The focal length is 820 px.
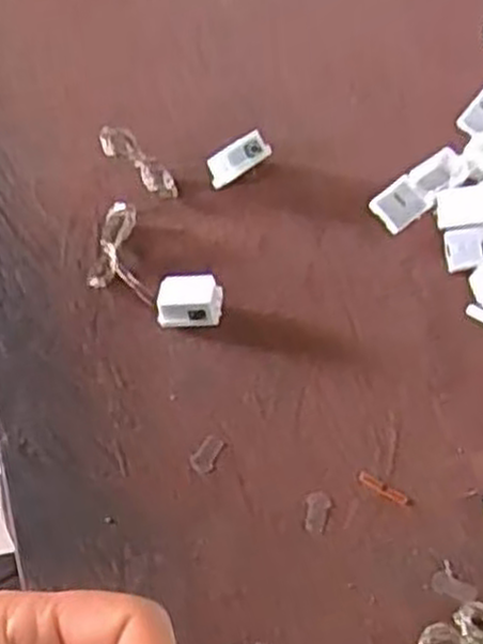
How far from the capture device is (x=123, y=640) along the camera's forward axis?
0.21 metres

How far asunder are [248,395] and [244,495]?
0.05 meters

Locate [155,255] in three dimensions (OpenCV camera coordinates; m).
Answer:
(-0.042, -0.031, 0.407)

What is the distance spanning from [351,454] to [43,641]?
18.4cm

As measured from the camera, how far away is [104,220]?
1.330ft

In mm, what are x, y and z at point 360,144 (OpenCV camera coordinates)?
(60, -88, 461)

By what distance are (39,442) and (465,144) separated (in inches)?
10.21

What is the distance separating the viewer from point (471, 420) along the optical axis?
0.38m

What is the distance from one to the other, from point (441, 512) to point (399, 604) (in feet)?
0.15

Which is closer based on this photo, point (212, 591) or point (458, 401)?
point (212, 591)

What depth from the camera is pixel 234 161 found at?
1.391 ft

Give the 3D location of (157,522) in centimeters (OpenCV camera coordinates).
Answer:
(-3.5, 8.3, 33.4)

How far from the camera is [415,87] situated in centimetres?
48.1

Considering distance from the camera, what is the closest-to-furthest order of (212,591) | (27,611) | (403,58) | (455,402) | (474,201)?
(27,611) < (212,591) < (455,402) < (474,201) < (403,58)

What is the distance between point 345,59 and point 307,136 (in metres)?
0.07

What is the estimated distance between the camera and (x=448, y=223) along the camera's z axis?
0.42 metres

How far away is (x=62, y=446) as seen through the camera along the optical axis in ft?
1.14

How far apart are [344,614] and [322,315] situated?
14.1 centimetres

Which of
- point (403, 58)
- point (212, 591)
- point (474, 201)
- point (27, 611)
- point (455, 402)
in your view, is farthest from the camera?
point (403, 58)

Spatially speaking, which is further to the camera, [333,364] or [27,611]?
[333,364]

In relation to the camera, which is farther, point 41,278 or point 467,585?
point 41,278

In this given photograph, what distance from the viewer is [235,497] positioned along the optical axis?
345 millimetres

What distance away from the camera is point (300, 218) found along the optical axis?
424 millimetres
